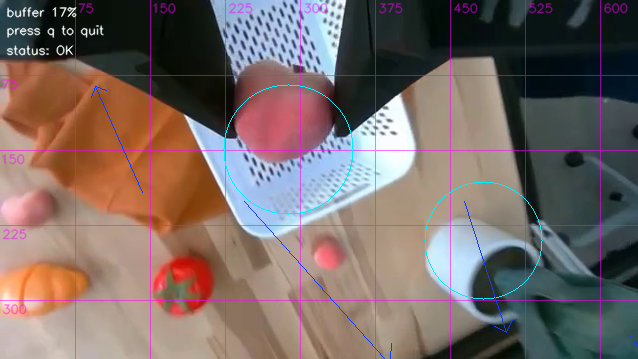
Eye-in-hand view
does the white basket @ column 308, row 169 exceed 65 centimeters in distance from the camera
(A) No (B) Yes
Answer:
(A) No
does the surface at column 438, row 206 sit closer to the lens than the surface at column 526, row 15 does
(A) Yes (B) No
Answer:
(B) No
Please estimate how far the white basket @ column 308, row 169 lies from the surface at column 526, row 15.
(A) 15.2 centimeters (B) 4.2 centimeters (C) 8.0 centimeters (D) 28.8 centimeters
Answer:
(D) 28.8 centimeters
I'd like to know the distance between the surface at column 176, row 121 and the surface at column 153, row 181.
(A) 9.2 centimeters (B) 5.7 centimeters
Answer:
(B) 5.7 centimeters
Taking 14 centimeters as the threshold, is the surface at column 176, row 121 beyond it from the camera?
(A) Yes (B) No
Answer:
(A) Yes
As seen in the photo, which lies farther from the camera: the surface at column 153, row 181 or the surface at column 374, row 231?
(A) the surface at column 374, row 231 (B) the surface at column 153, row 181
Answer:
(A) the surface at column 374, row 231
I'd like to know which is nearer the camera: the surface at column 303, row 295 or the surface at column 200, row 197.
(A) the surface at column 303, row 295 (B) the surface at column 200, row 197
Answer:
(B) the surface at column 200, row 197
